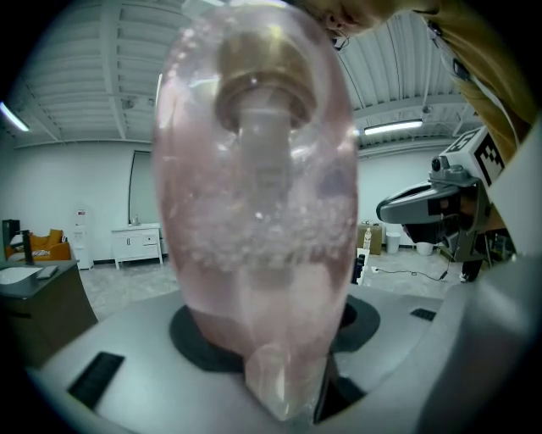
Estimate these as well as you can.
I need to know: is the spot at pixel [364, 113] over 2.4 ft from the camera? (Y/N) Y
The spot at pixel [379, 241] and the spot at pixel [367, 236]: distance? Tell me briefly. Roughly 5.9 ft in a straight line.
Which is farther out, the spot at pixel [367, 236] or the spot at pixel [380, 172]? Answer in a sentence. The spot at pixel [380, 172] is further.
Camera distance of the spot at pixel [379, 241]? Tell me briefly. About 7.5 ft.
